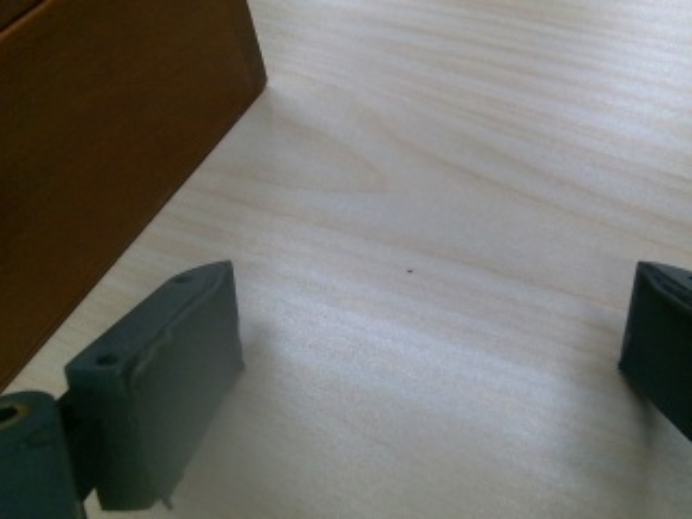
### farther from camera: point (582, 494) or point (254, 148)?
point (254, 148)

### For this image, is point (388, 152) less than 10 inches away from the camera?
yes

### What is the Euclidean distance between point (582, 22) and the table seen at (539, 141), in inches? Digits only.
2.2

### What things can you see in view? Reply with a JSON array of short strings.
["light wood-grain surface", "dark brown wooden object", "left gripper finger", "right gripper finger"]

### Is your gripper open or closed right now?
Your gripper is open, with a wide gap between its two fingers.

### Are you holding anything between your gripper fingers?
No, there is nothing held between the fingers.

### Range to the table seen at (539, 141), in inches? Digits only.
4.8

